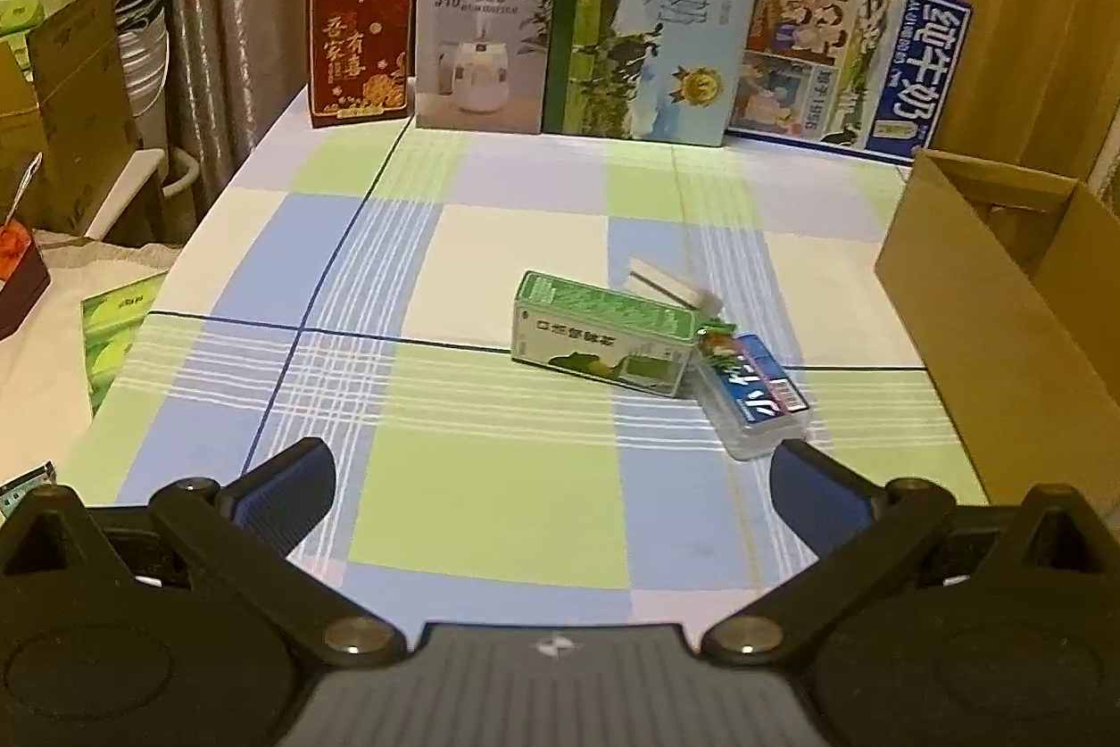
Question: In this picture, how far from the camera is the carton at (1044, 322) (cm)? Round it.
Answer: Approximately 33 cm.

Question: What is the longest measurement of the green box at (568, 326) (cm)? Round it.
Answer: Approximately 11 cm.

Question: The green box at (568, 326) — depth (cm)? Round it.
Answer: Approximately 41 cm.

